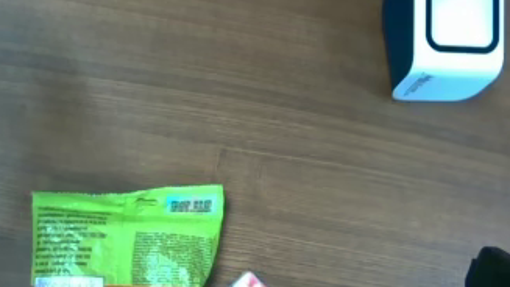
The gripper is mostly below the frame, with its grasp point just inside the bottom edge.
the green snack bag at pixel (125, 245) depth value: 36 cm
the white barcode scanner depth: 43 cm
required lateral move for the white barcode scanner: right
the green snack bag L/R of the jaws: left
